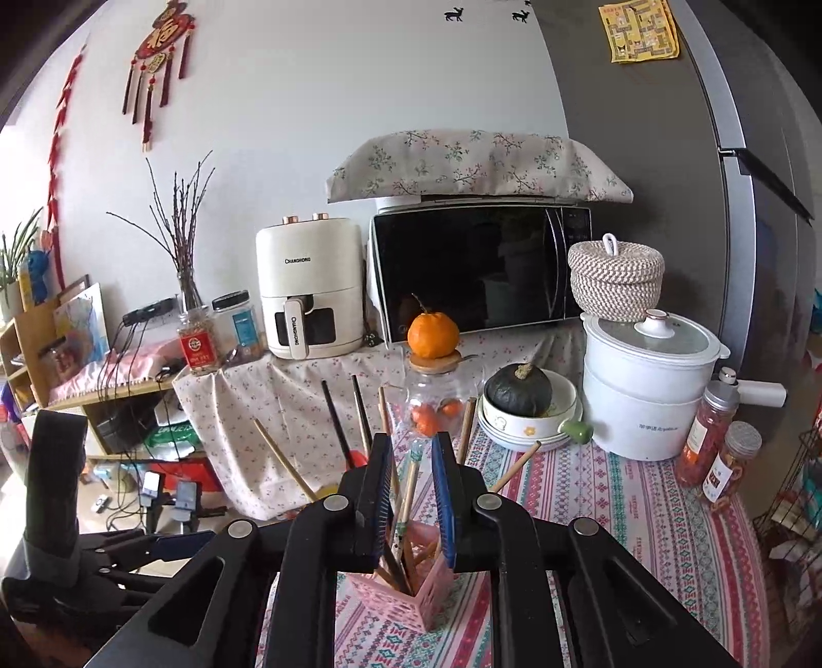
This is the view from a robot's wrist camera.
depth of the pink utensil holder: 20 cm
gripper opening for the squash located at (x=520, y=390): 10 cm
closer: the basket located at (x=615, y=277) or the white electric pot located at (x=649, y=372): The white electric pot
